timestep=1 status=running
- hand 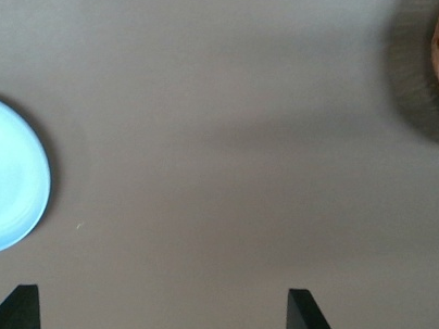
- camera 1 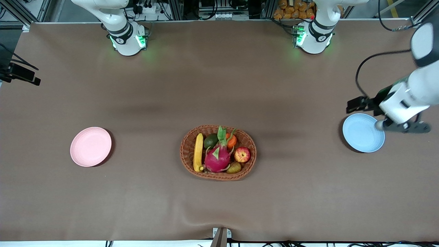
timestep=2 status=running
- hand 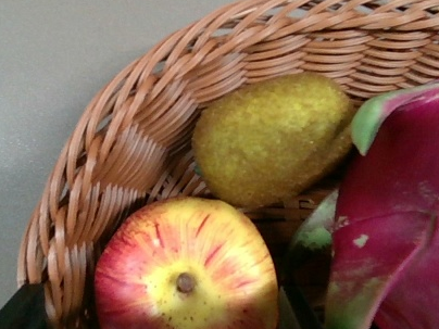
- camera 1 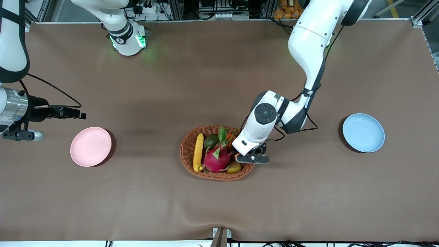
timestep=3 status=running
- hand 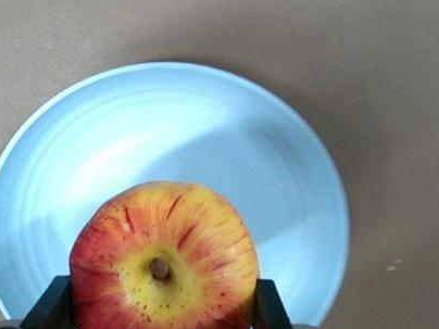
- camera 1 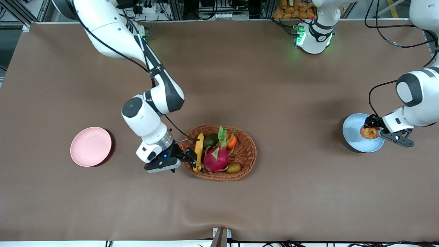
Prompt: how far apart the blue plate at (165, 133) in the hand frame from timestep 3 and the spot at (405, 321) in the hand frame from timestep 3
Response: about 20.0 centimetres

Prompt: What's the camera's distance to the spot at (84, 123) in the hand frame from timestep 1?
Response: about 48.1 centimetres

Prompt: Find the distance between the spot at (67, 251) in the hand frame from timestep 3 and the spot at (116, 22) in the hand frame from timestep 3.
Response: about 13.6 centimetres

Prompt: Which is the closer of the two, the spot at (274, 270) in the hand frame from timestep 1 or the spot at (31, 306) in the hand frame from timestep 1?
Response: the spot at (31, 306) in the hand frame from timestep 1

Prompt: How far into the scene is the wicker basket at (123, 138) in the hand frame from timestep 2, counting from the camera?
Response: about 15.3 centimetres

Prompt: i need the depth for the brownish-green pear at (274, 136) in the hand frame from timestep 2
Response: about 15.8 centimetres

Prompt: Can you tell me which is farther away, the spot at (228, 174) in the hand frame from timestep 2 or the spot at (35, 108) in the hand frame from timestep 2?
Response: the spot at (35, 108) in the hand frame from timestep 2

